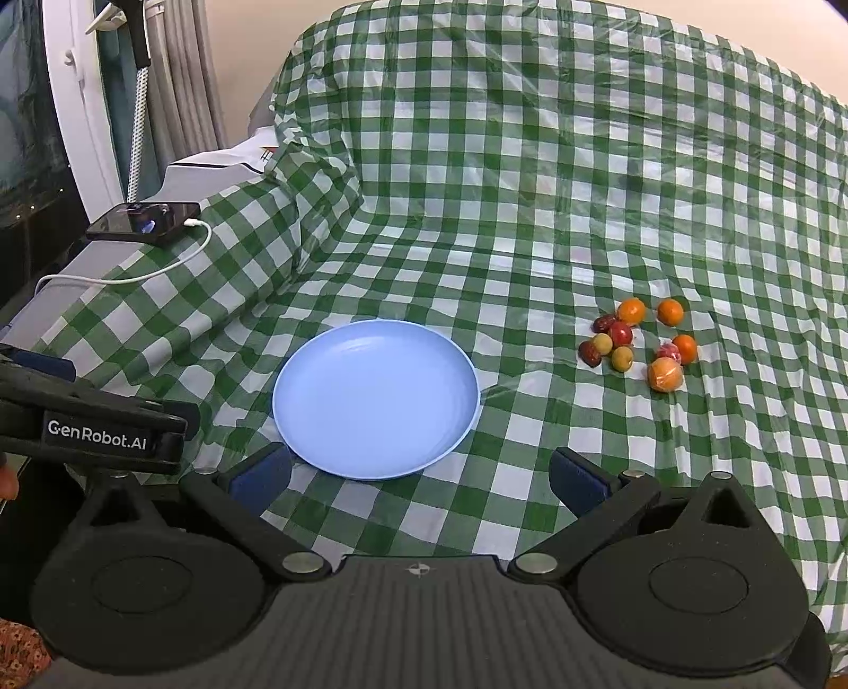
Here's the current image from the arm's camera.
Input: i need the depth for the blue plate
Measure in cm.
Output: 38.4 cm.
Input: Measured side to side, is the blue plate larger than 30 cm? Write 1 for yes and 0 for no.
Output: 0
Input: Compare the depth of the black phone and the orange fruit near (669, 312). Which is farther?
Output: The orange fruit.
